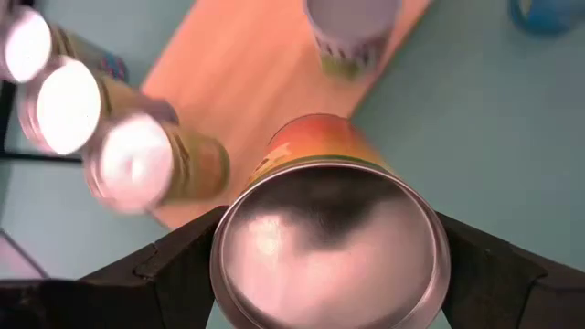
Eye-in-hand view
Projected onto the approach axis, the distance from the fingertips to the silver-topped can seen at column 76, row 97 comes to 11.7 cm.
To touch the silvery-topped can seen at column 352, row 24, the robot must shift its gripper 2.7 cm right, 7.8 cm up and 11.7 cm forward.
The left/right displacement of the silver-topped can seen at column 76, row 97 relative to the tool tip is 16.7 cm left.
